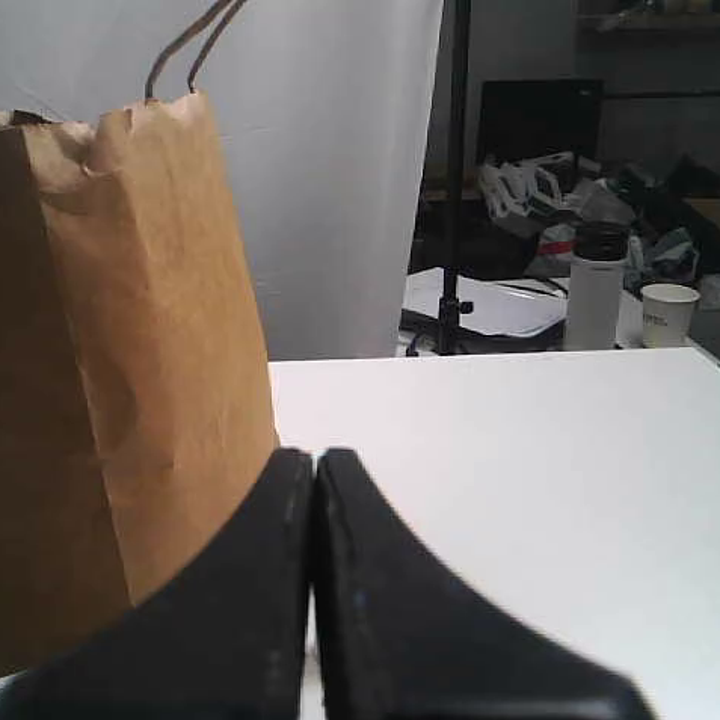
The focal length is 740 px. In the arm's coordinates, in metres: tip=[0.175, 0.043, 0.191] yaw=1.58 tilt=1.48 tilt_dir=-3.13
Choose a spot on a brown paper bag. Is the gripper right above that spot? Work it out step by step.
Brown paper bag: at (50, 379)
Spot straight below the gripper: below the picture
Error right in the picture ≈ -0.087 m
Error up in the picture ≈ 0.132 m
Picture right, in the arm's axes = (cos(yaw), sin(yaw)) = (cos(1.58), sin(1.58)) = (-0.009, 1.000)
Picture up, in the arm's axes = (-sin(yaw), cos(yaw)) = (-1.000, -0.009)
Move = error right * picture right + error up * picture up = -0.087 * (-0.009, 1.000) + 0.132 * (-1.000, -0.009) = (-0.131, -0.088) m
Goal = tip + move = (0.175, 0.043) + (-0.131, -0.088) = (0.044, -0.045) m
Distance to move = sqrt((-0.131)^2 + (-0.088)^2) = 0.158 m
Lined up (within 0.02 m)? 0.158 >= 0.02, so no
